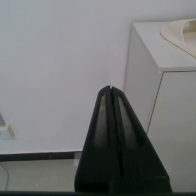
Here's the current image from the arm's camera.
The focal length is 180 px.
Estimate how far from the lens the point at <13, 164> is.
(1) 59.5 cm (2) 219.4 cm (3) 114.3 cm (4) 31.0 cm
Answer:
(3)
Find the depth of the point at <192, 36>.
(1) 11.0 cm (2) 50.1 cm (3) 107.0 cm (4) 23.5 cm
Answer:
(2)
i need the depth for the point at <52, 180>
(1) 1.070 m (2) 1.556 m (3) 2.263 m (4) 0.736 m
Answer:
(1)
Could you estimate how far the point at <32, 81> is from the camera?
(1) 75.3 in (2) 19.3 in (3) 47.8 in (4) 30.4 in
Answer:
(4)
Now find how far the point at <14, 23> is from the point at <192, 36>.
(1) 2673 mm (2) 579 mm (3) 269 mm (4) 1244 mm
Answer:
(2)
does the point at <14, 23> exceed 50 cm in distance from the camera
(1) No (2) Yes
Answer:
(2)
